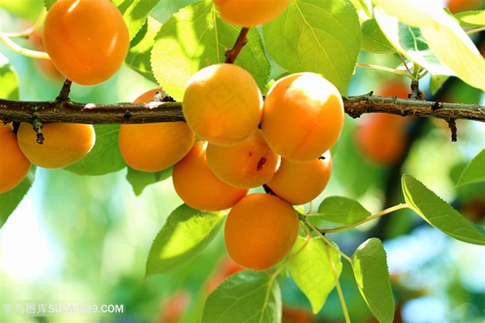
Input: Does the ripe orange apricot at (x=302, y=116) fall at a range of less than 0.2 meters from the camera?
Output: No.
Input: Who is nearer to the camera, the point at (x=204, y=122) or the green leaf at (x=181, y=238)?
Output: point at (x=204, y=122)
Input: From this vantage point, how far off is the point at (x=191, y=188) in metres?
Output: 0.548
Input: Quick one: depth of the point at (x=436, y=217) in metres?
Output: 0.528
